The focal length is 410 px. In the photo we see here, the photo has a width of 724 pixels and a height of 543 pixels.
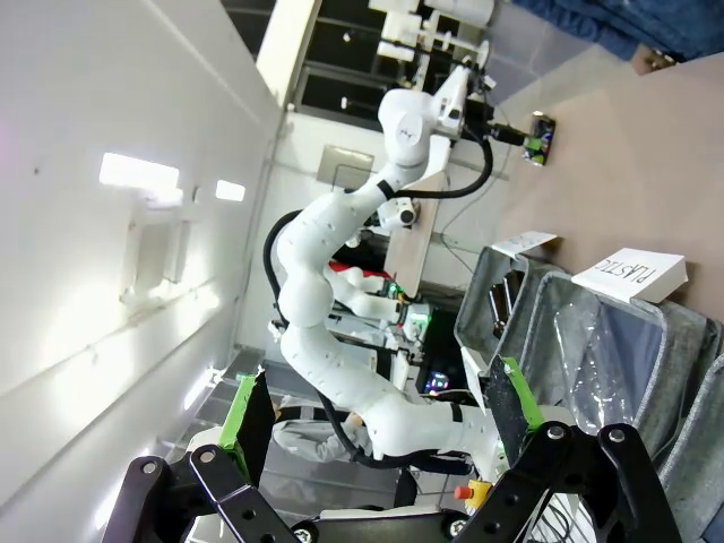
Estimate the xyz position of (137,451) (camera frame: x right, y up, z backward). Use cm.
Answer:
(-194.1, -148.8, -300.1)

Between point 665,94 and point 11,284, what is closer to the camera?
point 665,94

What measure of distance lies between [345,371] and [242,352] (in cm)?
575.6

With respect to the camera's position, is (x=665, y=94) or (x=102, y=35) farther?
(x=102, y=35)

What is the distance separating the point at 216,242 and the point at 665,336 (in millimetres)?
4429

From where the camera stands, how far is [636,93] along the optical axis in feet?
1.68

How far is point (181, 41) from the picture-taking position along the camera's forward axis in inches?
93.98

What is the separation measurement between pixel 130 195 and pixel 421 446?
7.934ft

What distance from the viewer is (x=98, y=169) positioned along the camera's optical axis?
1951mm

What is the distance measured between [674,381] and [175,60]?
3124 millimetres

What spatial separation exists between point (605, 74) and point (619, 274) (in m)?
2.21

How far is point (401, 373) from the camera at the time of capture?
6.743 ft

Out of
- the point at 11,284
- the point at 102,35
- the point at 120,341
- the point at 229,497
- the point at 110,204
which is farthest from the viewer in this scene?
the point at 120,341

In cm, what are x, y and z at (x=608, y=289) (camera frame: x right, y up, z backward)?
(27.9, -1.0, -41.2)

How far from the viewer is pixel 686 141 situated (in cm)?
39.9

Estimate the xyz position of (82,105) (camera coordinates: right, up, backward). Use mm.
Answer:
(-1421, 883, -1627)

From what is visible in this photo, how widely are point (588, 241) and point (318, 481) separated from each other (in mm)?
3602

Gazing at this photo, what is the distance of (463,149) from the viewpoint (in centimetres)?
308.5

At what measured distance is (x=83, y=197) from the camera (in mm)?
1868

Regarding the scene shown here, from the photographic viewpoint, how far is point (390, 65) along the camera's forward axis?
5.61 metres

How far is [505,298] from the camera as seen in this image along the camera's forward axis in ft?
2.79

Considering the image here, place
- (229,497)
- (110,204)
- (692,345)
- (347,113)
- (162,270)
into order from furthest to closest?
(347,113) → (162,270) → (110,204) → (692,345) → (229,497)

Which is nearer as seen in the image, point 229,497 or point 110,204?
point 229,497
